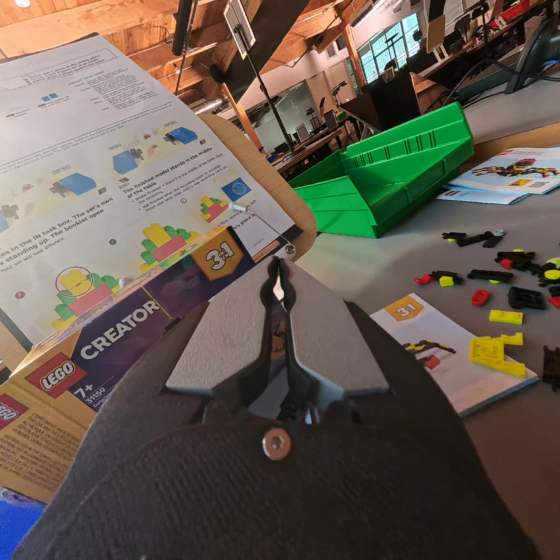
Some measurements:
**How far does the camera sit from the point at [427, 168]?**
32.5 centimetres

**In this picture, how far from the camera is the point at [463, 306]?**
18.8 centimetres

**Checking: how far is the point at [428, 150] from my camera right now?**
39.4 centimetres

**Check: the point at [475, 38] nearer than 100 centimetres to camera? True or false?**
False

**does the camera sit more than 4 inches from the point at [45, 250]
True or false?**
True

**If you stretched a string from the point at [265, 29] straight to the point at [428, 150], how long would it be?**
580.8 centimetres

